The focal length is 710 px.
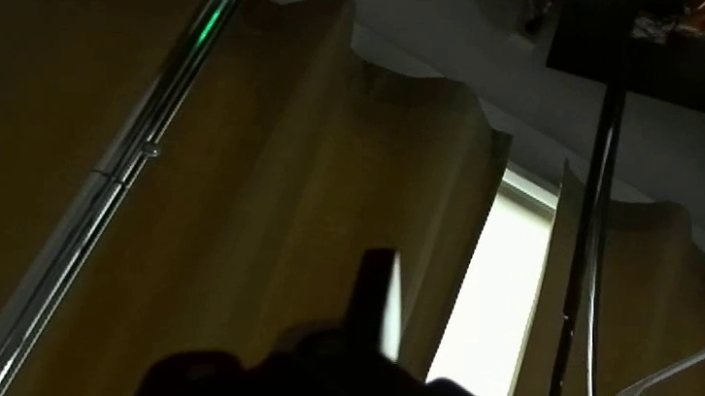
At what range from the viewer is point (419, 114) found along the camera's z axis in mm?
1425

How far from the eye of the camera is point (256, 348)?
121.5 cm

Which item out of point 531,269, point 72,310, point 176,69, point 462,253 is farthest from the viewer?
point 531,269

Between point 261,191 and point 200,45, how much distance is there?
71.1 cm

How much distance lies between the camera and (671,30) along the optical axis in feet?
4.55

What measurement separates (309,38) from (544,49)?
0.74 m

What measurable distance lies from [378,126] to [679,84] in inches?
27.79

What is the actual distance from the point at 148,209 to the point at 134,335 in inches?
8.13

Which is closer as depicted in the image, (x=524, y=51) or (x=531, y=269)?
(x=531, y=269)

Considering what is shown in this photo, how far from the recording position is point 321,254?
1314 mm

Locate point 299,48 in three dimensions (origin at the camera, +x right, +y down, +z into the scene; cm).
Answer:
(-9.2, -27.3, 131.9)

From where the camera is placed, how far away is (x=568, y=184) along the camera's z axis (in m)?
1.56

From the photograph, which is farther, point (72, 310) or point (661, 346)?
point (661, 346)

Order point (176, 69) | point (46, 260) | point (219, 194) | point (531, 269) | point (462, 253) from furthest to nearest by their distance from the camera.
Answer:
point (531, 269) > point (462, 253) > point (219, 194) > point (176, 69) > point (46, 260)

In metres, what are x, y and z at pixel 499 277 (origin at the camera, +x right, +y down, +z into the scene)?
(0.313, 0.169, 1.486)

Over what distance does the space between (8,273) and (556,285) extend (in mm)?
975

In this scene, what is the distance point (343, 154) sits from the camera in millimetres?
1394

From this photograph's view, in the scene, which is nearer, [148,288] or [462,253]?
[148,288]

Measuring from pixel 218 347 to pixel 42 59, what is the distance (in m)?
0.56

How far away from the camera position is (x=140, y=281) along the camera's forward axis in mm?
1216

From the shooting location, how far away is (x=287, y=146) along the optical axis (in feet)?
4.11

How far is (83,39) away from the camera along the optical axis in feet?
4.26

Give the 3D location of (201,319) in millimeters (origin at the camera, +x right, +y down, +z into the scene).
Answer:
(-234, 193, 1169)
